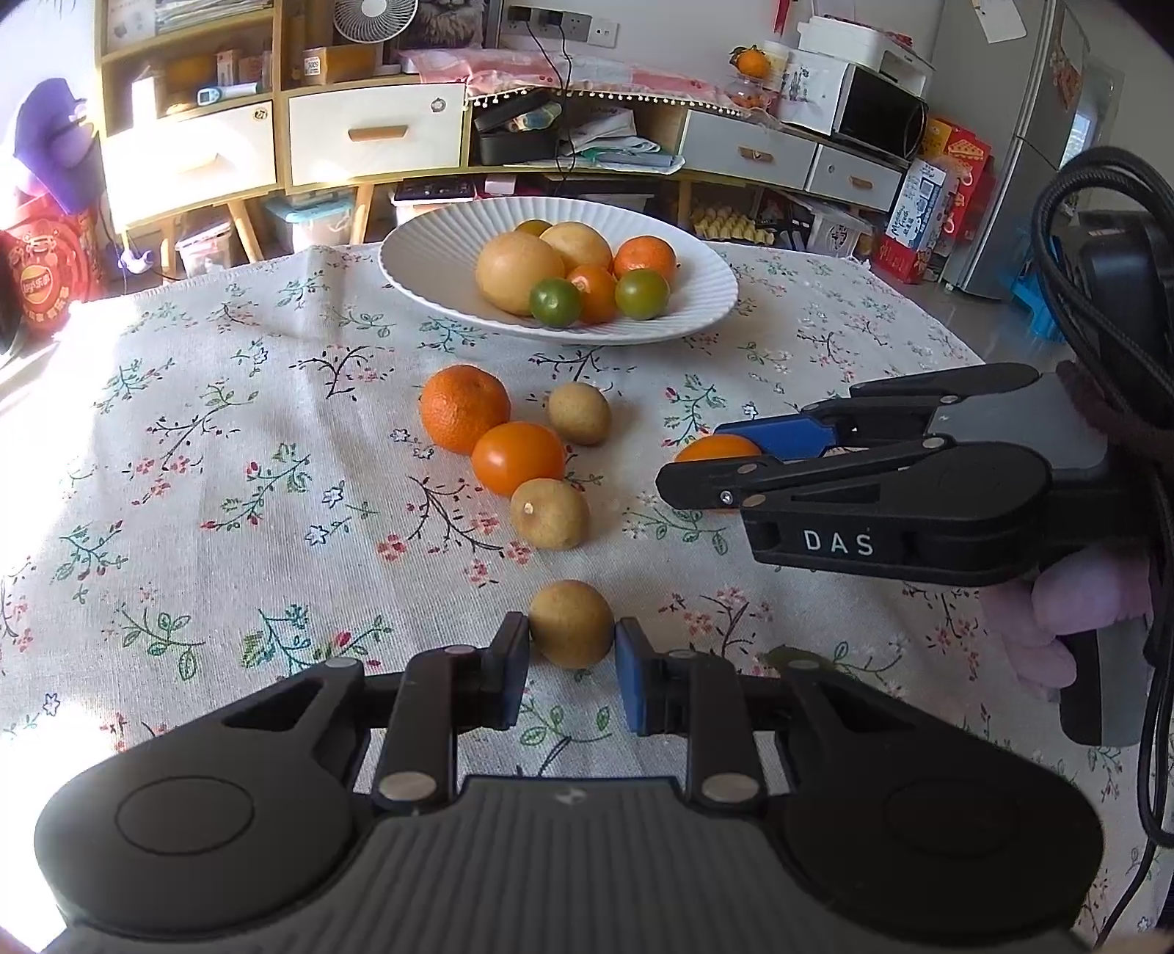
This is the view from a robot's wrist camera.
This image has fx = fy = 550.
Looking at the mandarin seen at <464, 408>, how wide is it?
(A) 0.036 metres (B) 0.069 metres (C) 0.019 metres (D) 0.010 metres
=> (A) 0.036 metres
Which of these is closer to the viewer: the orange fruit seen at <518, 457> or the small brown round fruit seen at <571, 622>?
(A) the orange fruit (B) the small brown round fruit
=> (B) the small brown round fruit
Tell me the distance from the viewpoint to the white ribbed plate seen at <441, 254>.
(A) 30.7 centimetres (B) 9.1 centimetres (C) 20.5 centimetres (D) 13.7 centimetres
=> (A) 30.7 centimetres
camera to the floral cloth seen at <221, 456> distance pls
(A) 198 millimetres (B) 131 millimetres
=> (A) 198 millimetres
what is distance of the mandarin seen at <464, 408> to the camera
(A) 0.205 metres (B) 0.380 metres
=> (A) 0.205 metres
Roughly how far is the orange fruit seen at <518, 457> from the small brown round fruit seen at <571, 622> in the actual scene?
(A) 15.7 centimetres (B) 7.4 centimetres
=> (B) 7.4 centimetres
